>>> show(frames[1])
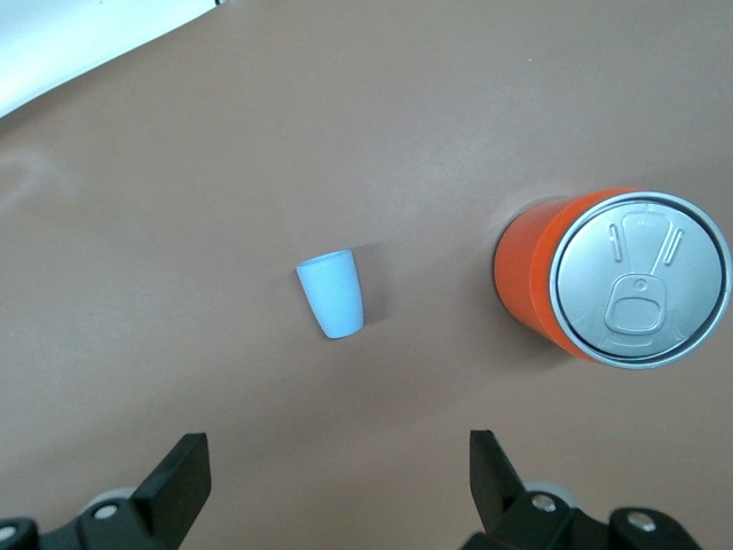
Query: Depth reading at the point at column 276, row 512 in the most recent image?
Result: 26.3in.
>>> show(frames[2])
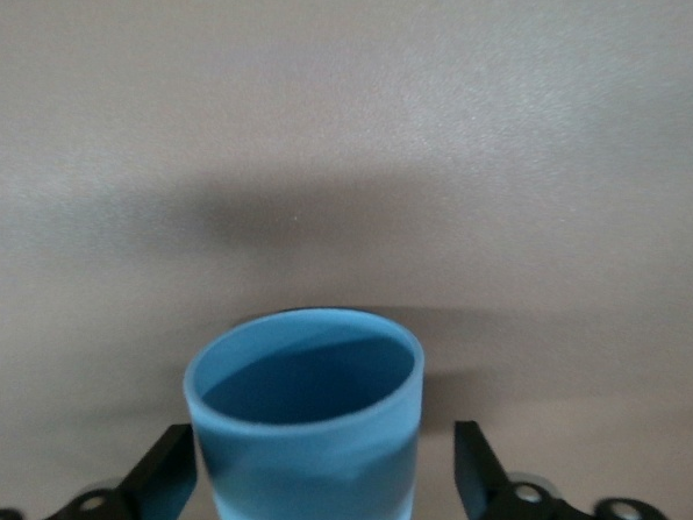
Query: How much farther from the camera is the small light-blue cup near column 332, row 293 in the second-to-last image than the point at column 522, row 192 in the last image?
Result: 15.7in.
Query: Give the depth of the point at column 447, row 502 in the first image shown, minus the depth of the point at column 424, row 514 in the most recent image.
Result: 17.9in.
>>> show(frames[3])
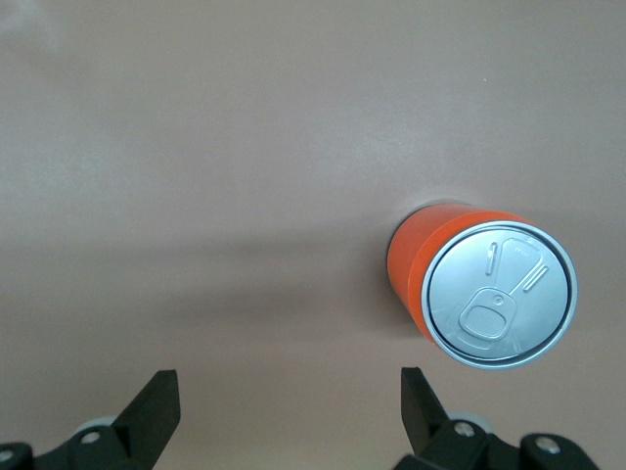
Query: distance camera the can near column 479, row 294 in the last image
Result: 15.9in.
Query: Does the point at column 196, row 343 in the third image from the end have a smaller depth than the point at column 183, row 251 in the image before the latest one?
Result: No.
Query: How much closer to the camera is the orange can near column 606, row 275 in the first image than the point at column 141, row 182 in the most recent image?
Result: 8.1in.
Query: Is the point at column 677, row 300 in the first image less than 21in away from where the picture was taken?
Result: Yes.
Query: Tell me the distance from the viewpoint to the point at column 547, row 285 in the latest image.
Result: 15.7in.
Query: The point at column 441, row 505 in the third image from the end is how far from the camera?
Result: 25.6in.
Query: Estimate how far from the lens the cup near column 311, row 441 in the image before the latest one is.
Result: 4.5in.
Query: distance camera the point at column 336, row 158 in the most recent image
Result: 23.2in.
